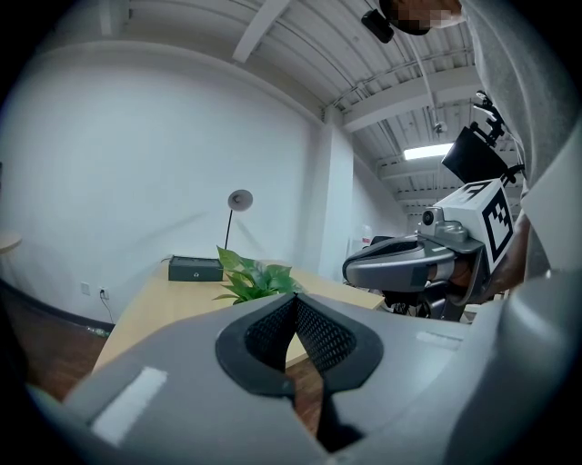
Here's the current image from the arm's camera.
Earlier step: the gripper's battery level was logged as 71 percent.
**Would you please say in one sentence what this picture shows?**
The picture shows a gripper's view of a white-walled room with a plant, a lamp and a dark box on a wooden table, and another gripper device to the right.

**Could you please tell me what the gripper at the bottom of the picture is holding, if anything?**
Nothing; its jaws look empty.

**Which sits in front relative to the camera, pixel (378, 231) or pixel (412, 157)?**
pixel (412, 157)

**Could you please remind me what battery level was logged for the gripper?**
The logged battery level was 71 percent.

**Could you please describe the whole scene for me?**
A wide-angle view looks past a gripper with dark, textured jaws towards a light wooden table with a green leafy plant, a dark box and a lamp. A second gripper device with a black-and-white marker on it is on the right, close to a person. The room has plain white walls and a white ceiling with exposed beams.

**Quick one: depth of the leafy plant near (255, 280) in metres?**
about 0.24 meters

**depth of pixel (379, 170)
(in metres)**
about 2.76 meters

